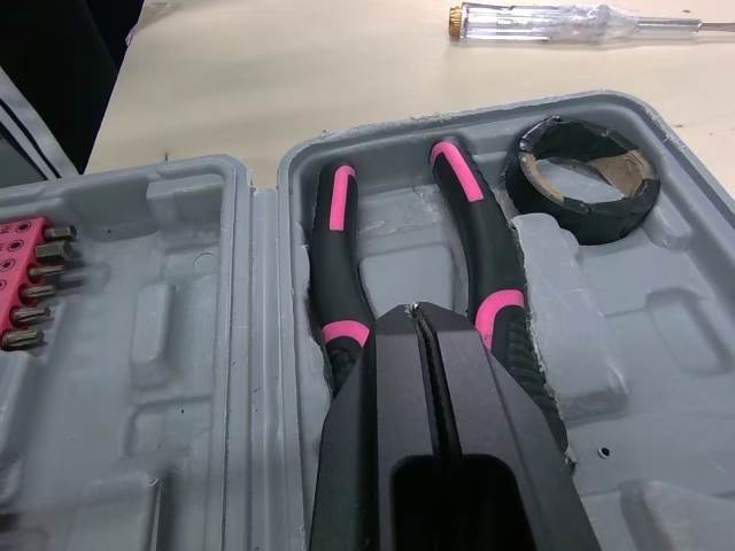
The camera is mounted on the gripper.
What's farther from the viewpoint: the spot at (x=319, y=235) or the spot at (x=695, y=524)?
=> the spot at (x=319, y=235)
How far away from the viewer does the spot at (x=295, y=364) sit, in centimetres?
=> ~10.7 centimeters
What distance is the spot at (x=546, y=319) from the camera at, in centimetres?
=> ~11.2 centimeters
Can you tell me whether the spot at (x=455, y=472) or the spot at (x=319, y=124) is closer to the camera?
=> the spot at (x=455, y=472)
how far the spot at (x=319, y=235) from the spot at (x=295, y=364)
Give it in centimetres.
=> ~3.9 centimeters
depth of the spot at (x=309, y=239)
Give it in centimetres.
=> ~13.8 centimeters
